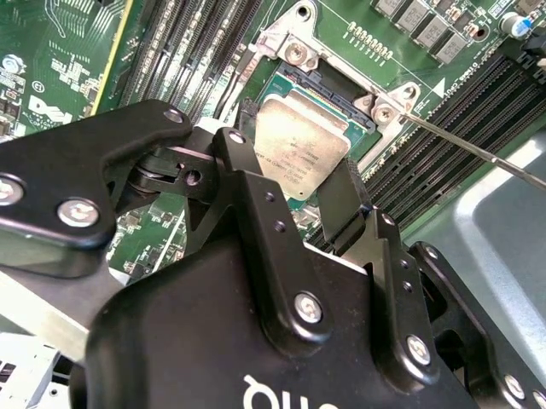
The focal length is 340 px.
I want the one farther from the camera, point 496,253 or point 161,274. -> point 496,253
Guess how far point 253,309 is from the lens. -> 7.0 centimeters
So how far away from us is point 100,25 in this picture? -> 13.5 centimeters
I want to know how far point 282,158 is from the camera. -> 15.5 centimeters
Which lies at a shorter distance from the camera: point 315,50 or point 381,385? -> point 381,385
How far does point 282,158 sit from point 381,385? -> 10.5 centimeters
